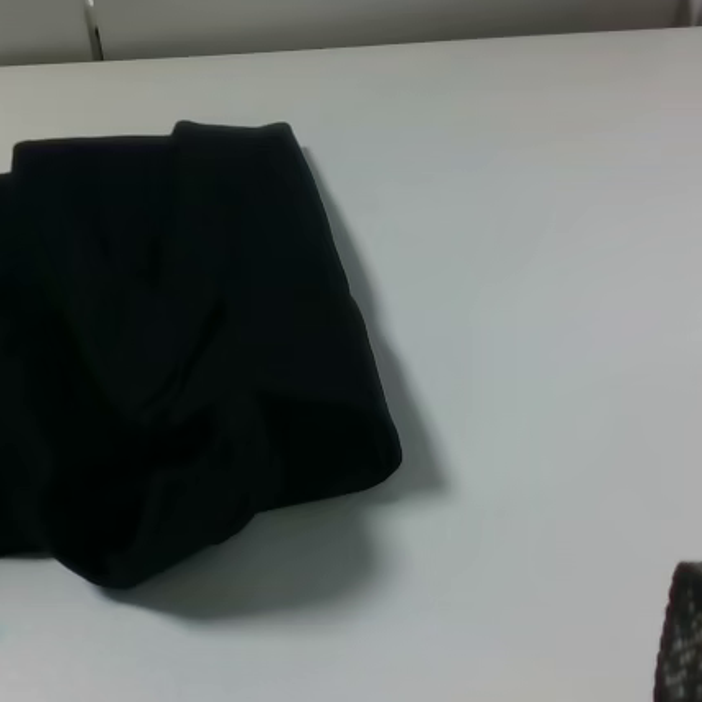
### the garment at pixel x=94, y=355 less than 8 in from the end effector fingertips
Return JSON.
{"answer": false}

